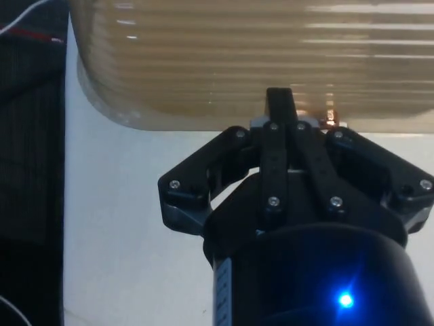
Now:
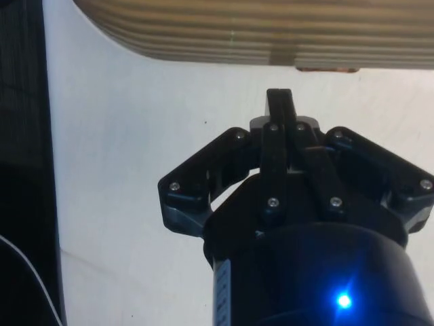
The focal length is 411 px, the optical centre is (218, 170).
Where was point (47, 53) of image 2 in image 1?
[67, 129]
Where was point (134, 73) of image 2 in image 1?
[139, 145]
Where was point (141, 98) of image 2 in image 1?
[144, 165]
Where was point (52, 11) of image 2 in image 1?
[74, 96]
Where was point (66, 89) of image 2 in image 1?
[80, 159]
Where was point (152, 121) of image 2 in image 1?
[153, 185]
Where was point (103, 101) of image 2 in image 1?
[112, 168]
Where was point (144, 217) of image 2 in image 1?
[143, 275]
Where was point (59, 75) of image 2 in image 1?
[75, 147]
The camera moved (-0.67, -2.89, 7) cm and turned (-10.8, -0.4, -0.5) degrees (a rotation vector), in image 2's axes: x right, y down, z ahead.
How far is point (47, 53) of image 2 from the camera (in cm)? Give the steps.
In image 1: (67, 129)
Lens distortion: small
With the camera's turn undone = (67, 129) rotated by (10.8, 0.4, 0.5) degrees = (65, 47)
Parallax in x = 65 - 47 = 18 px
Pixels from centre = 65 - 218 = -153 px
Depth = (focal length · move right - pixels from centre · move ahead) / parallax = (411 · (-0.67) - (-153) · 7) / 18 = (-275.37 - (-1071)) / 18 = 795.63 / 18 = 44.2 cm
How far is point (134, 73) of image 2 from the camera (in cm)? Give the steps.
In image 1: (139, 145)
Lens distortion: small
With the camera's turn undone = (139, 145) rotated by (10.8, 0.4, 0.5) degrees = (140, 65)
Parallax in y = 65 - 73 = -8 px, too small to triangulate
Depth by eye ≈ 45.2 cm
